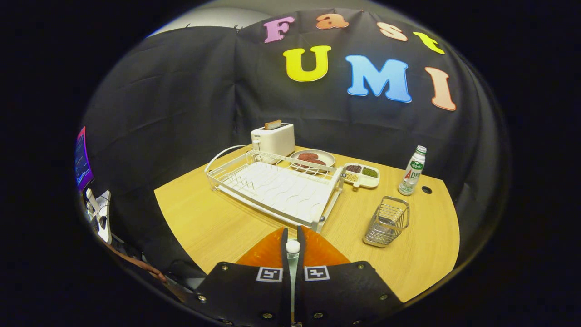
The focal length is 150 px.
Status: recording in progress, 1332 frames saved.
what depth is the point at (268,252) at
Round it. Looks like 9 cm.
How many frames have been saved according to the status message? 1332 frames
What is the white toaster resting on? The wooden table
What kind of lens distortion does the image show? Round fisheye distortion
In this picture, how far from the camera is the wooden table at (213,218)? Round it. Maybe 36 cm.
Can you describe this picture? A fisheye view shows a gripper in front of a wooden table holding a white dish rack, a toaster, a bottle, a wire basket and some food containers, with colorful letters on a black curtain behind.
